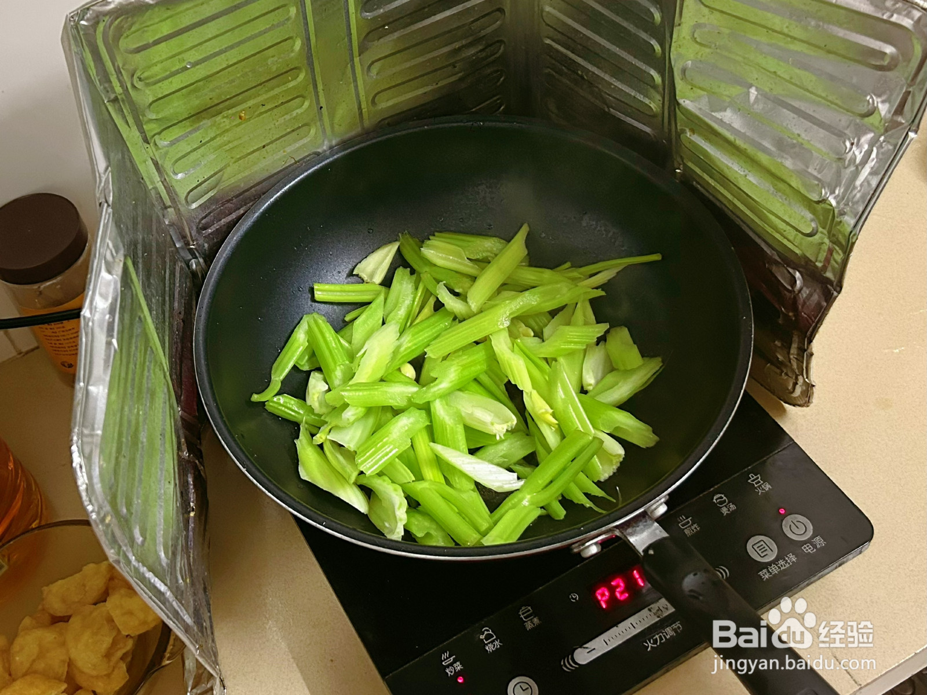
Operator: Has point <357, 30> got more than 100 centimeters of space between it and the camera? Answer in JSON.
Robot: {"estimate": false}
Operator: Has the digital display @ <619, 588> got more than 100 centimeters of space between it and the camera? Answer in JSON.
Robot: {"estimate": false}
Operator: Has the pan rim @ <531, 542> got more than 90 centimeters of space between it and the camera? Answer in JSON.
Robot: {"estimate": false}
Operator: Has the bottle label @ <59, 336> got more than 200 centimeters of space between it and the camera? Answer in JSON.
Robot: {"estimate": false}
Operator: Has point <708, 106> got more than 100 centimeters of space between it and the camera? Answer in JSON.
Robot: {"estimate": false}
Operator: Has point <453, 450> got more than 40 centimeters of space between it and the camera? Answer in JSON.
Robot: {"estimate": true}
